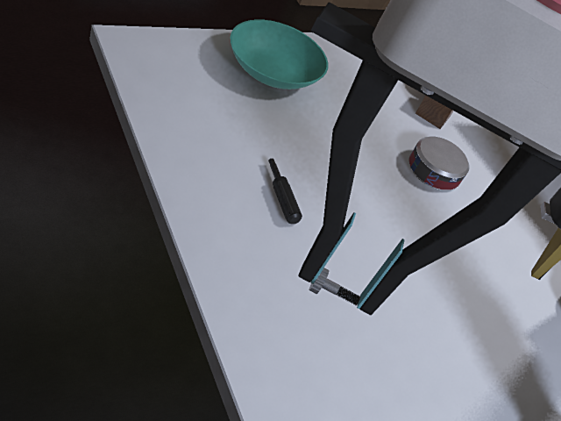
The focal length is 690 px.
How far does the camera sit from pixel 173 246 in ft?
2.574

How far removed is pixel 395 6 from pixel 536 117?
0.186 feet

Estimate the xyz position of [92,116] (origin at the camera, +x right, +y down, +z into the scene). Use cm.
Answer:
(-56.1, -28.1, 205.8)

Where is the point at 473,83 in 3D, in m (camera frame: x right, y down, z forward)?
(0.061, -0.040, 0.214)

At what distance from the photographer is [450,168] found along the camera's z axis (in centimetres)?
97.7

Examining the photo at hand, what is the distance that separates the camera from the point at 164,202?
0.815 metres

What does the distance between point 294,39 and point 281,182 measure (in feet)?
1.069

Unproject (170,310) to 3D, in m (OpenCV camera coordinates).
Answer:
(-0.270, 0.244, 1.688)

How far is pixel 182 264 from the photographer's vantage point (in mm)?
764

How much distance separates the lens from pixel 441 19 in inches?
8.12

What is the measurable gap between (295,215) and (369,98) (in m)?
0.601

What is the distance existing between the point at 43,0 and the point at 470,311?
79.68 inches

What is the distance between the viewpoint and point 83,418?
1446mm

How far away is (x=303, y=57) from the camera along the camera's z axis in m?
1.087

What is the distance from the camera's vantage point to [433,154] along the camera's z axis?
987 millimetres

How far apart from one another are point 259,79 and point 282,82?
0.039m

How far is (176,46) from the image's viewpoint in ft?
3.380
